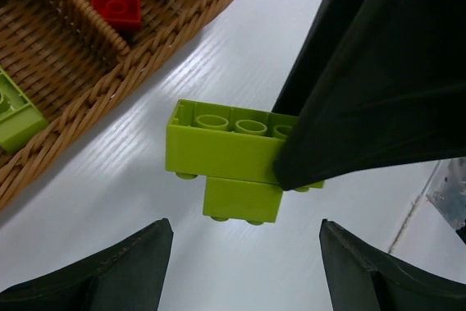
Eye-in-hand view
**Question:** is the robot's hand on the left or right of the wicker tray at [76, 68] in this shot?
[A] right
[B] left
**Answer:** A

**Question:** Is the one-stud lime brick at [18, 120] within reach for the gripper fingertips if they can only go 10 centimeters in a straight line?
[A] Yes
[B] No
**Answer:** B

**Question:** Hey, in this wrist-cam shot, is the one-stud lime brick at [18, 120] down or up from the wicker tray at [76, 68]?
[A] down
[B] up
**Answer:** A

